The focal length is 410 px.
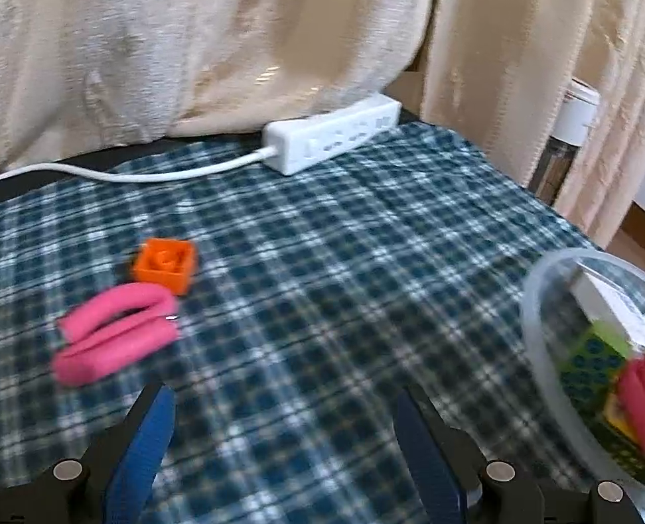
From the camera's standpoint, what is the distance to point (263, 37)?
1.253 feet

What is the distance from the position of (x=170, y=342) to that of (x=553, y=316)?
27.1cm

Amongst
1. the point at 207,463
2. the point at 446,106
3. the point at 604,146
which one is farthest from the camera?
the point at 604,146

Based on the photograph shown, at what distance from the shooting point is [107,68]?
274 millimetres

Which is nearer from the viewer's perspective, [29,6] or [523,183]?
[29,6]

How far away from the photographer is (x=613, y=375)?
184mm

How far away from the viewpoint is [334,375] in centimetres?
22.0

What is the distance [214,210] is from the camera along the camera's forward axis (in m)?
0.317

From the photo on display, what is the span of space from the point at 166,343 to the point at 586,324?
1.000 ft

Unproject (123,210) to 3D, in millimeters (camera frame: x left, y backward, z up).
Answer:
(161, -305, 44)

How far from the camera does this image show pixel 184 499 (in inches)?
6.12

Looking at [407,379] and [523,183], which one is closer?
[407,379]

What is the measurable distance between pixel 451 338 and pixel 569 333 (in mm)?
109

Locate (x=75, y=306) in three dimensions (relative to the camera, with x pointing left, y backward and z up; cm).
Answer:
(15.7, -22.6, -2.8)

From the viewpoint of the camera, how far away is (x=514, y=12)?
0.427m

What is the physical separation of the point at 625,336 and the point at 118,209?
38.4 cm

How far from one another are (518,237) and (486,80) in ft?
0.951

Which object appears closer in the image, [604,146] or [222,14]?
[222,14]

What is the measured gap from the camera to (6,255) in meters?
0.248

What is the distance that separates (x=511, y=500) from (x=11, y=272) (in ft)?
1.045

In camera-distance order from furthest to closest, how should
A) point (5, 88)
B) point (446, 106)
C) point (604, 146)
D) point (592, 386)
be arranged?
point (604, 146) → point (446, 106) → point (5, 88) → point (592, 386)

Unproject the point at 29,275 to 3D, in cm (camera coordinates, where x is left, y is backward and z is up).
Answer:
(20.8, -23.8, -0.7)

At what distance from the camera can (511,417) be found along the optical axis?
21.1 cm
